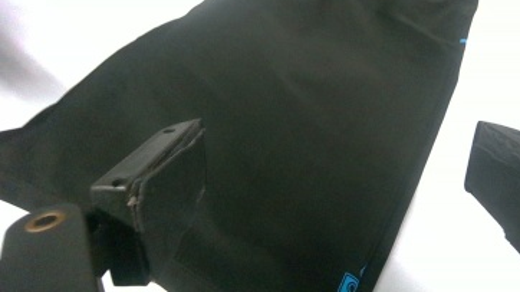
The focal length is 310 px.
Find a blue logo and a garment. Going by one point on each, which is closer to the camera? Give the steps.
Blue logo: at (349, 278), depth ≈ 14.7 cm
Garment: at (309, 62), depth ≈ 21.5 cm
Depths: 14.7 < 21.5
Closer: blue logo
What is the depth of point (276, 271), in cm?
14.5
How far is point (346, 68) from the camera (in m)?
0.214
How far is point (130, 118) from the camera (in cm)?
18.1
